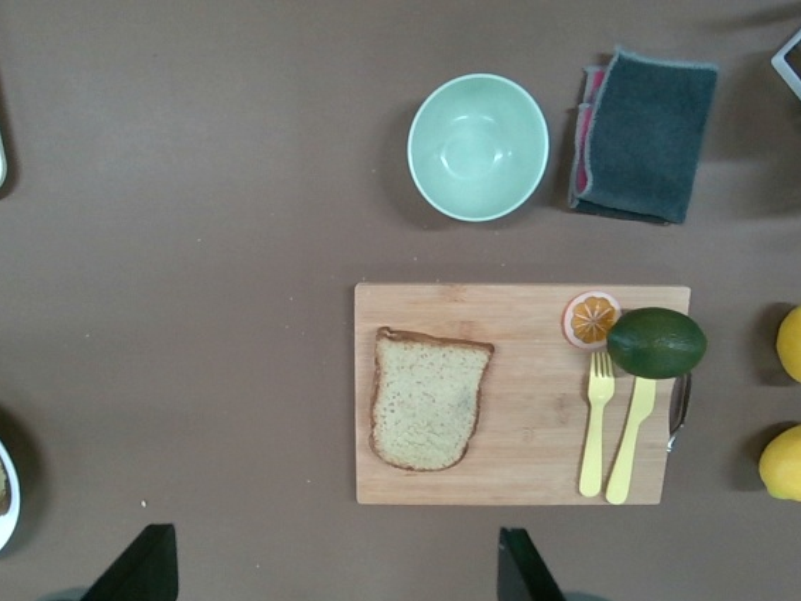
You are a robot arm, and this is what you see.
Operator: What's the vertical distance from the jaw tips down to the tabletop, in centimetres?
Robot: roughly 40.0 cm
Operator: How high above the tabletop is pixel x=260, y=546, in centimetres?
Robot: roughly 0.0 cm
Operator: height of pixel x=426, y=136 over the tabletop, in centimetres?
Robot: roughly 2.8 cm
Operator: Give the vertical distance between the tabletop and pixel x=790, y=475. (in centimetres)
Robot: roughly 4.8 cm
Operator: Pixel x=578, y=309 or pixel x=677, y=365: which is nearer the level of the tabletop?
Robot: pixel x=578, y=309
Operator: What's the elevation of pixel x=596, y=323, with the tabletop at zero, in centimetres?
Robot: roughly 1.8 cm
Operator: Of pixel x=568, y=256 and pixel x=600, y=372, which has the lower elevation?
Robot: pixel x=568, y=256
